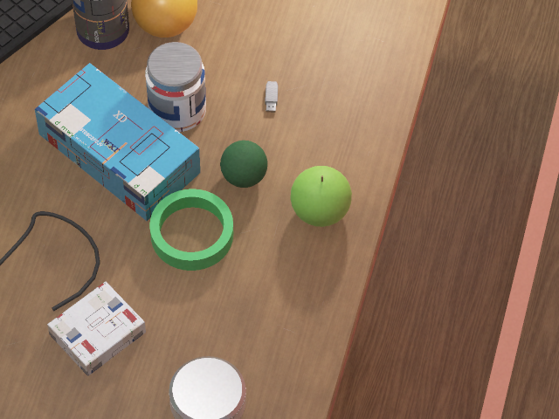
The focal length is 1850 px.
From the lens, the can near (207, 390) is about 2.04 m away.
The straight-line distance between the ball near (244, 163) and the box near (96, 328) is 0.27 m.
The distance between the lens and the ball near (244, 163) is 2.17 m.
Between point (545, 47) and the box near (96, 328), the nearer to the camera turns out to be the box near (96, 328).
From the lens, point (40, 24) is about 2.33 m away.
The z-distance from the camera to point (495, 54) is 3.11 m.
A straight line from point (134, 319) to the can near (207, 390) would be 0.13 m long.
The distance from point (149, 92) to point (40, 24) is 0.21 m.
